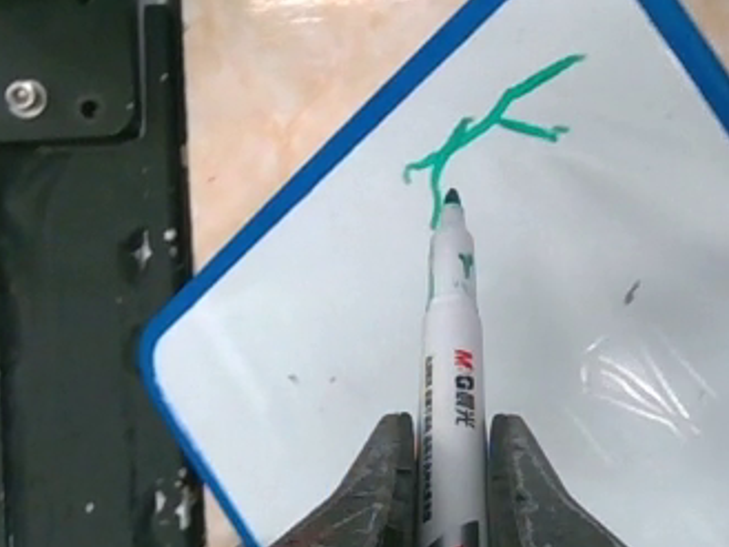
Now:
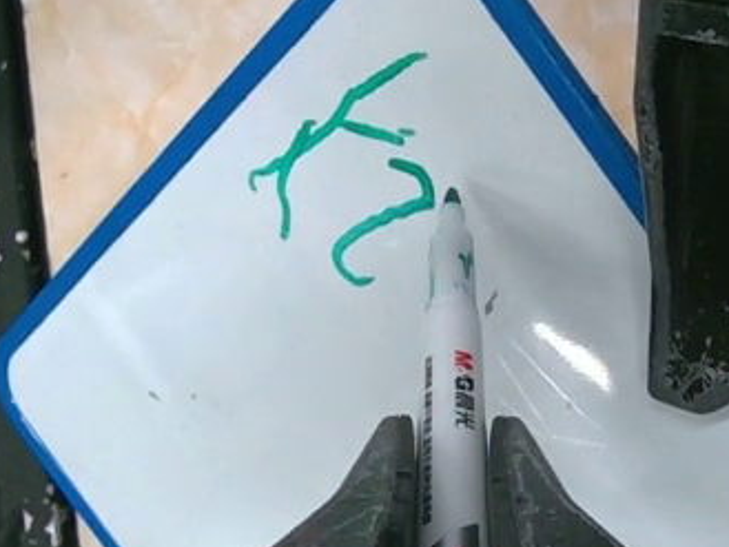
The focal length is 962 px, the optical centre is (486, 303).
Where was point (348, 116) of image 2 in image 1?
[505, 114]
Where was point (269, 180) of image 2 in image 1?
[423, 174]
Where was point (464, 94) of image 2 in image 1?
[618, 93]
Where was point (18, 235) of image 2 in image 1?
[167, 233]
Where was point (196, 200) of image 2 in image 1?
[351, 193]
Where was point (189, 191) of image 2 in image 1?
[346, 185]
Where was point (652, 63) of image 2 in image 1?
out of view
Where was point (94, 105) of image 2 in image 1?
[242, 115]
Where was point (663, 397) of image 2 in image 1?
out of view
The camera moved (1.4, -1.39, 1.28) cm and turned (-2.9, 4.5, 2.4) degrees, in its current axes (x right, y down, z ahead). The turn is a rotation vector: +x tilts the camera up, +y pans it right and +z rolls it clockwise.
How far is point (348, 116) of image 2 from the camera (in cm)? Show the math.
Same point in image 1: (505, 114)
Lens distortion: small
With the camera's turn undone = (505, 114) rotated by (2.9, -4.5, -2.4) degrees = (420, 63)
Disparity in x = 420 - 348 = 72 px
Pixels from centre = 420 - 486 = -66 px
Depth = (focal length * move right - pixels from centre * move ahead) / disparity = (962 * 1.4 - (-66) * 1.28) / 72 = (1346.8 - (-84.48)) / 72 = 1431.28 / 72 = 19.9 cm
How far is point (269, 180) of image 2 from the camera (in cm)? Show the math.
Same point in image 1: (423, 174)
Lens distortion: small
With the camera's turn undone = (423, 174) rotated by (2.9, -4.5, -2.4) degrees = (339, 127)
Disparity in x = 339 - 269 = 70 px
Pixels from centre = 339 - 486 = -147 px
Depth = (focal length * move right - pixels from centre * move ahead) / disparity = (962 * 1.4 - (-147) * 1.28) / 70 = (1346.8 - (-188.16)) / 70 = 1534.96 / 70 = 21.9 cm
